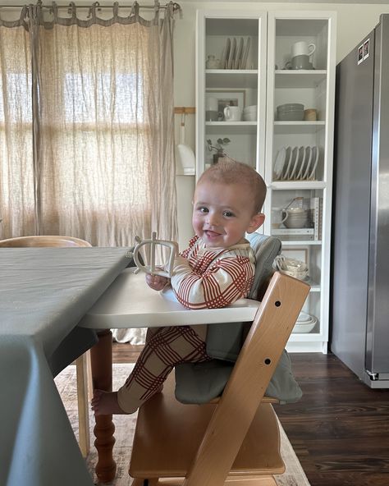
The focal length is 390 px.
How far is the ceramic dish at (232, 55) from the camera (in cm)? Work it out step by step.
Endpoints: (234, 38), (230, 69)
True size ≈ 19.5 cm
Size in pixels = √((234 − 230)² + (69 − 38)²) = 31 px
Depth = focal length × true size / size in pixels = 390 × 19.5 / 31 = 245.3 cm
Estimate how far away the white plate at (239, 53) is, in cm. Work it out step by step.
Endpoints: (241, 37), (236, 69)
True size ≈ 19.7 cm
Size in pixels = √((241 − 236)² + (69 − 37)²) = 32 px
Depth = focal length × true size / size in pixels = 390 × 19.7 / 32 = 240.1 cm
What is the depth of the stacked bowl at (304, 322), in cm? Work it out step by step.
Endpoints: (304, 312), (295, 333)
True size ≈ 15.1 cm
Size in pixels = √((304 − 295)² + (333 − 312)²) = 23 px
Depth = focal length × true size / size in pixels = 390 × 15.1 / 23 = 256.0 cm
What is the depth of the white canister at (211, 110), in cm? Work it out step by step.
Endpoints: (211, 96), (211, 121)
True size ≈ 15.5 cm
Size in pixels = 121 − 96 = 25 px
Depth = focal length × true size / size in pixels = 390 × 15.5 / 25 = 241.8 cm
